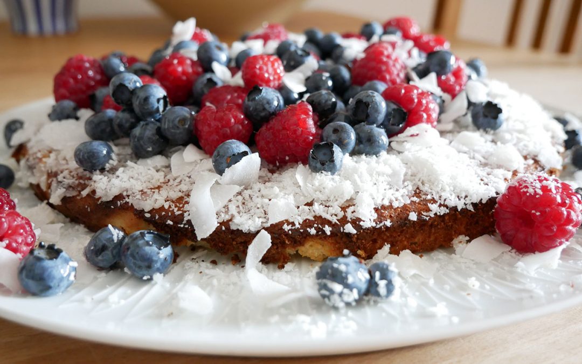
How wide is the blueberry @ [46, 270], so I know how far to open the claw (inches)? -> Roughly 0.6 inches
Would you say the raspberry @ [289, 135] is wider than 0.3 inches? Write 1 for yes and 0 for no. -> 1
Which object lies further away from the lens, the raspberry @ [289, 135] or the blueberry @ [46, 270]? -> The raspberry
